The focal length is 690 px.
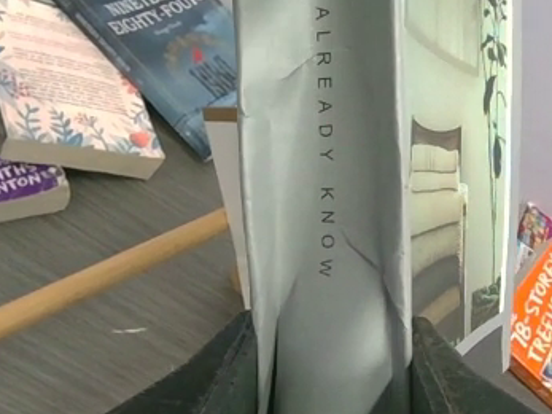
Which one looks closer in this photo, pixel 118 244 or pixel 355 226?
pixel 355 226

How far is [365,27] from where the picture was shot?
0.376 feet

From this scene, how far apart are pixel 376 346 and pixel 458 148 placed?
0.185ft

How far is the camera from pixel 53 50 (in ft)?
1.92

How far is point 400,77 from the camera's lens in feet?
0.38

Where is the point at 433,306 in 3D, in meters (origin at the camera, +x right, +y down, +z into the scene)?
(0.032, 0.020, 0.138)

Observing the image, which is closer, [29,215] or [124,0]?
[29,215]

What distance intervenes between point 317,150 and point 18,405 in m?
0.41

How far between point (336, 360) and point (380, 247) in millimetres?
21

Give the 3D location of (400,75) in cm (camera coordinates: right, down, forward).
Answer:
(2.1, -2.2, 11.4)

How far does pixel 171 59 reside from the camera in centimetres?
64.7

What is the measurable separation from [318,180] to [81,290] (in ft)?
0.95

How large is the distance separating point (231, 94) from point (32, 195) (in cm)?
21.8

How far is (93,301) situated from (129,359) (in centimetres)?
5.1

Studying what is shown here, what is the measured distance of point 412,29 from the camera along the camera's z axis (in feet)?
0.40

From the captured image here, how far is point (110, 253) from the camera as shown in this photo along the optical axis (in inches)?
21.49

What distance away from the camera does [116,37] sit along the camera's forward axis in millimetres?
625

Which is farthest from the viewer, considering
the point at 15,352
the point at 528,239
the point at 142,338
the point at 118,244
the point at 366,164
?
the point at 528,239

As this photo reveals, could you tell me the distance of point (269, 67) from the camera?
11.8cm

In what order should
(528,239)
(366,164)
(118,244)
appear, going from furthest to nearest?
1. (528,239)
2. (118,244)
3. (366,164)

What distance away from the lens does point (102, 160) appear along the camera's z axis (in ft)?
1.81

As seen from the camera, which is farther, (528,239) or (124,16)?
(528,239)

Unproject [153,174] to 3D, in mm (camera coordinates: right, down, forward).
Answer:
(-101, -27, 592)
